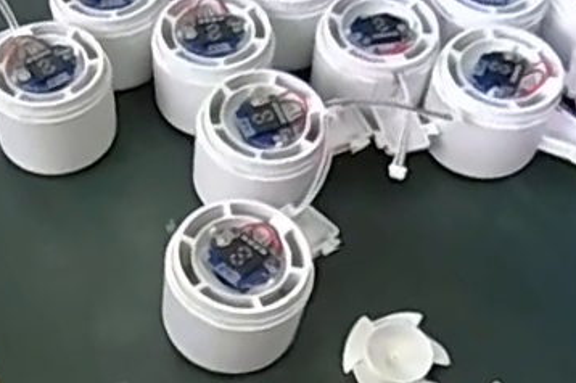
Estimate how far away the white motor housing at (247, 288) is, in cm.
37.5
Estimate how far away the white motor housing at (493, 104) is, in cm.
43.5
